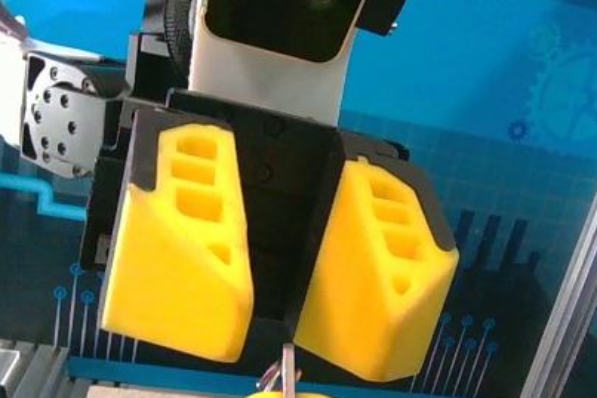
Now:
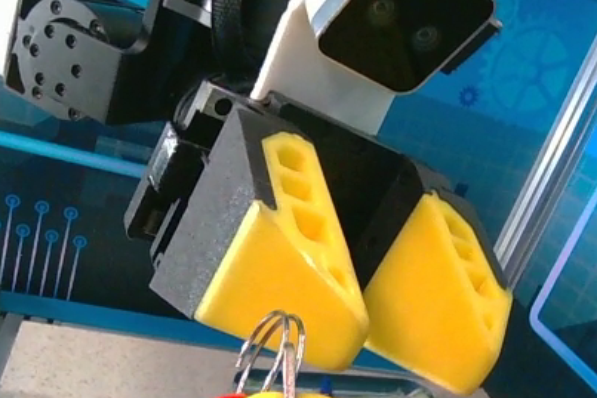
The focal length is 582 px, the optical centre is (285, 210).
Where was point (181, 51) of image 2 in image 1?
hidden
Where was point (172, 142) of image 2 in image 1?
moved
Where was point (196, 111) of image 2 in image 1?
moved
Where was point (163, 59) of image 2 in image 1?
hidden
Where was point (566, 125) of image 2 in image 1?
out of view
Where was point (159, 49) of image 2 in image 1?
moved
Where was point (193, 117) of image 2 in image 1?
moved
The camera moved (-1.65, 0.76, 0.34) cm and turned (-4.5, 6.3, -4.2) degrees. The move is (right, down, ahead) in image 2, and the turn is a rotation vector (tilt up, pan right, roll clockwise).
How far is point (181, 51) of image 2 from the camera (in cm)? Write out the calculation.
Same point in image 1: hidden, so can't triangulate
Estimated depth: about 27.6 cm
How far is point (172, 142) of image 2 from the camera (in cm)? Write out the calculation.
Same point in image 1: it moved, so can't triangulate
Estimated depth: about 18.5 cm
